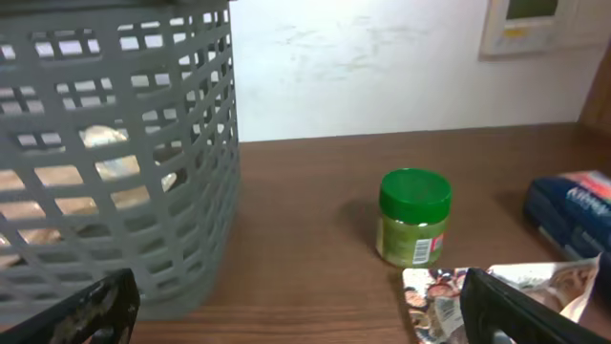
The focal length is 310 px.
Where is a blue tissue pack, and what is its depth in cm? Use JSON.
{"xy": [567, 204], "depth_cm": 30.8}
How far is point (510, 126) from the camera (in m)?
0.612
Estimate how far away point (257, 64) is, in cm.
55.2
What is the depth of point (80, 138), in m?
0.164
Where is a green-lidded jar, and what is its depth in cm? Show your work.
Position in the image: (414, 189)
Endpoints: (381, 214), (446, 221)
Size in the image = √((446 - 381)² + (221 - 214)²) = 65 px
True size ≈ 5.8 cm
Depth = focal length × true size / size in the image = 310 × 5.8 / 65 = 27.7 cm
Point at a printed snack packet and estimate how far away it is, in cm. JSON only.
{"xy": [557, 283], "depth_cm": 22.7}
